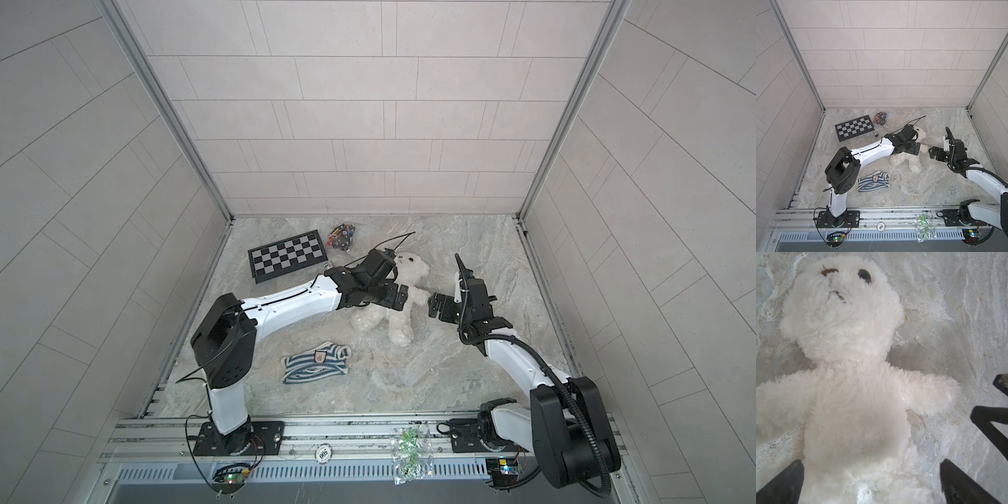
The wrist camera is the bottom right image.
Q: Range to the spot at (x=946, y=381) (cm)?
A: About 15.2 cm.
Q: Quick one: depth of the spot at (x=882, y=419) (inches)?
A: About 5.0 in.
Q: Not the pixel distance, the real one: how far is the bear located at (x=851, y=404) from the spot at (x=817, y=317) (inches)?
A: About 2.9 in.
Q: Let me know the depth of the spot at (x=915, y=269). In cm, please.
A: About 27.1 cm.
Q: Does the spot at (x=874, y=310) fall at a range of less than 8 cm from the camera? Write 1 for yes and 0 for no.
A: 0
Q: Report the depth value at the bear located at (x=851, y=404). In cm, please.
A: About 12.1 cm.
